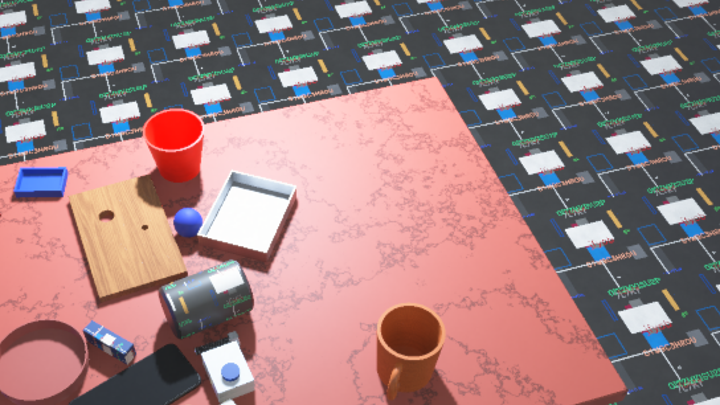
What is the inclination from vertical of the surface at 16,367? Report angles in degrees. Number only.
90
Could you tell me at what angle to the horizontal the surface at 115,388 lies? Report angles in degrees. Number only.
0
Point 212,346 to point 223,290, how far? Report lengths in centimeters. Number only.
8
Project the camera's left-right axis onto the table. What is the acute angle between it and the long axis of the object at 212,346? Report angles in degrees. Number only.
24
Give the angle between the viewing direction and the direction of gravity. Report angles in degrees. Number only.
42
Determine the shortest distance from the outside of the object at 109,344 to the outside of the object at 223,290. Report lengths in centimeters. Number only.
5
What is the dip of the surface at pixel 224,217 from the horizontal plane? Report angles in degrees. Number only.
1
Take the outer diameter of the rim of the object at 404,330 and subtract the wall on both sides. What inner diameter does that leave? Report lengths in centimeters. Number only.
7
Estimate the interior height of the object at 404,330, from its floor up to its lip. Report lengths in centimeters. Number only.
9
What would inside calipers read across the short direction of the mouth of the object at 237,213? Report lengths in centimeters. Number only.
10
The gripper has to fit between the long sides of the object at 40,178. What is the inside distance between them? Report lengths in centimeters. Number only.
4
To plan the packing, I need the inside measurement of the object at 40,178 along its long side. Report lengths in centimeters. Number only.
7
